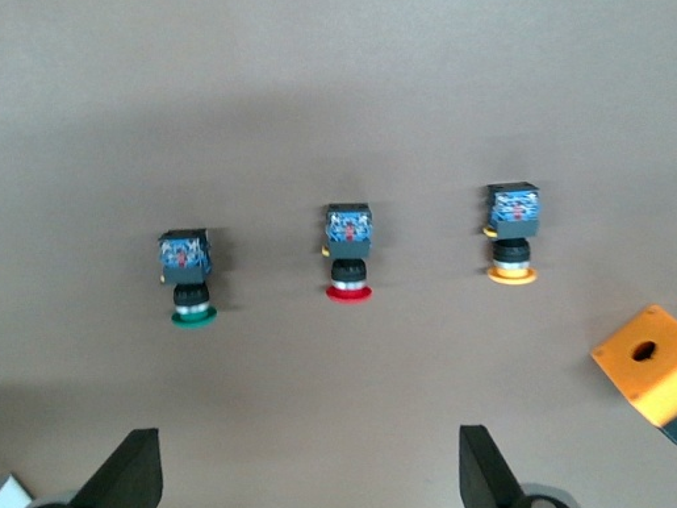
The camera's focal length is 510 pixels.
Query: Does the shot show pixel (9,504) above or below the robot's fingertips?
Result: below
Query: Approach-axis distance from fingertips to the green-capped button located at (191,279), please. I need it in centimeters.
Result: roughly 25.0 cm
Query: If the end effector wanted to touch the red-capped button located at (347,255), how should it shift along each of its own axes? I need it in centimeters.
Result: right: 1.6 cm / up: 2.8 cm / forward: 24.4 cm
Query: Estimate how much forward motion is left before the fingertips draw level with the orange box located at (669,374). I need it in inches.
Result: roughly 8.6 in
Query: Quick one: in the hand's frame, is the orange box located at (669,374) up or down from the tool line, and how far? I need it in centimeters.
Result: down: 6.2 cm
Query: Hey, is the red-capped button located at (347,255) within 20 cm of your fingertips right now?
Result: no
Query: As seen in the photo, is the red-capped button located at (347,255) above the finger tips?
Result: yes
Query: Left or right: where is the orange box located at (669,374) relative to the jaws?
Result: right
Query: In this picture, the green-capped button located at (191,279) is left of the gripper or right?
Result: left
